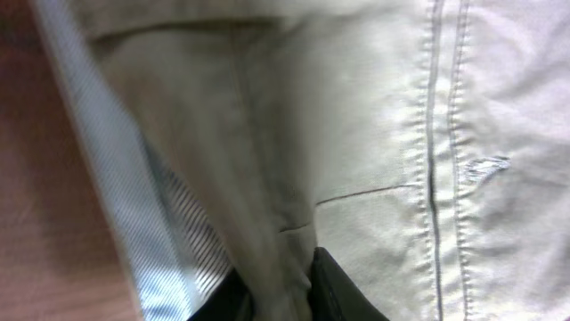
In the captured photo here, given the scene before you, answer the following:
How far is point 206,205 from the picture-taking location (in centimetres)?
9.3

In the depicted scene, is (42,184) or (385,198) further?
(385,198)

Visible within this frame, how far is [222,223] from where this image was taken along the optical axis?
95mm

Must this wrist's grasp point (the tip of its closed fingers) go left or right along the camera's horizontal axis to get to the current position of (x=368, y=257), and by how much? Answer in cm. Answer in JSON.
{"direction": "right", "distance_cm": 3.3}

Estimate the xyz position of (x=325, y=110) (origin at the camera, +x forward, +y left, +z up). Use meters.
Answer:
(0.101, -0.013, 0.018)

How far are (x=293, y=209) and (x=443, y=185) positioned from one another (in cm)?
6.5

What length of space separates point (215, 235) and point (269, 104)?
4.7cm

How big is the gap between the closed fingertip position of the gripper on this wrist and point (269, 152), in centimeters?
3.7

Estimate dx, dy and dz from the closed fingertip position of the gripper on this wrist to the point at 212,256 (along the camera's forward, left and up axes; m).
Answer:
(0.000, 0.024, 0.002)

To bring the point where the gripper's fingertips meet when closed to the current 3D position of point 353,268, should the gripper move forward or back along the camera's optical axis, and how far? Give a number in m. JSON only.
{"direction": "forward", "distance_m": 0.018}

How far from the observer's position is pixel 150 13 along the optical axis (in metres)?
0.080

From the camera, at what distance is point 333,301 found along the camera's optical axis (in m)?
0.063

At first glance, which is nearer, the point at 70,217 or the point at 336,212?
the point at 70,217

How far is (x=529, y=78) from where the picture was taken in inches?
4.75

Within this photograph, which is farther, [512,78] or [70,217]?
[512,78]

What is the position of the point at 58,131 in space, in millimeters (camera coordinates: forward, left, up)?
(79, 63, 8)

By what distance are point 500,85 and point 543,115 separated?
27mm

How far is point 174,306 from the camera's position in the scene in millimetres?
97

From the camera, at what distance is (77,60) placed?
0.076 meters

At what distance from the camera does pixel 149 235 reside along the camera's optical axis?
90 millimetres

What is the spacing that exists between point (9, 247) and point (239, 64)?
8.4 cm

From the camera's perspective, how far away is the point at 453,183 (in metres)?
0.120

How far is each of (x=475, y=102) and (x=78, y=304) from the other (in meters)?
0.160

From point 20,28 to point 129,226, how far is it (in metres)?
0.059

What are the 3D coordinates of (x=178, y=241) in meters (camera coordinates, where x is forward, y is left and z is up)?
(0.092, 0.035, -0.026)
